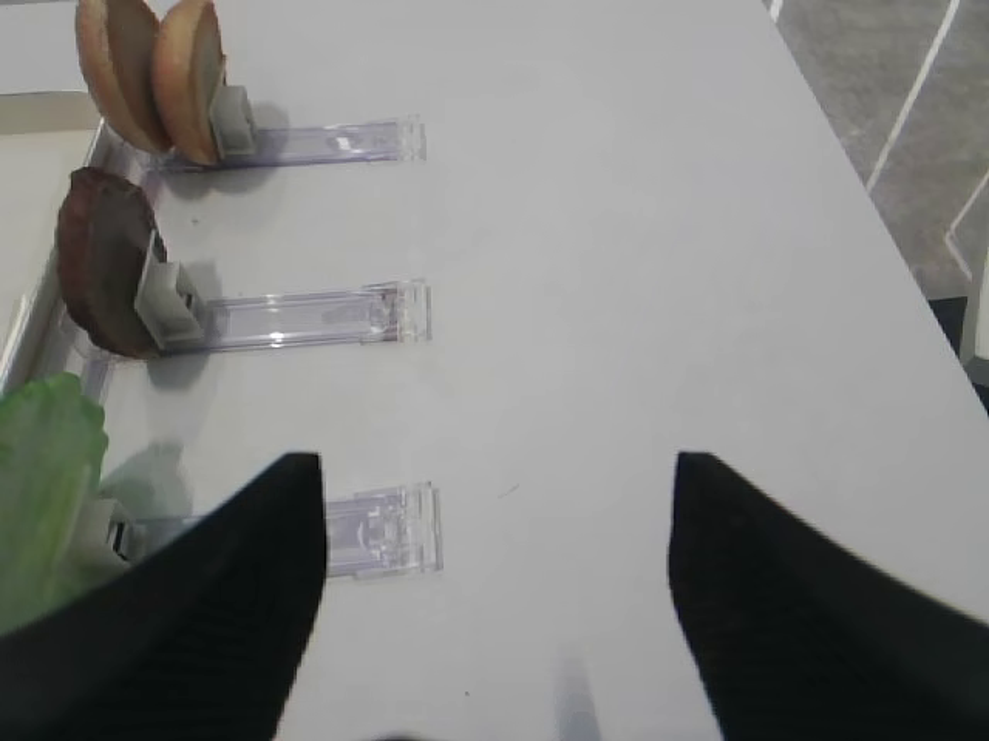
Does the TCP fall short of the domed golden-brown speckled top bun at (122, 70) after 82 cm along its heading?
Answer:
nope
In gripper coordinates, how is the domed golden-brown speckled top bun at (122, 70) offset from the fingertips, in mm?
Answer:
200 mm left / 56 mm up / 333 mm forward
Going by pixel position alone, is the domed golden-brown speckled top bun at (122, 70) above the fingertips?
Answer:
yep
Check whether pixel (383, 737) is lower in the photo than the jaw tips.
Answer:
yep
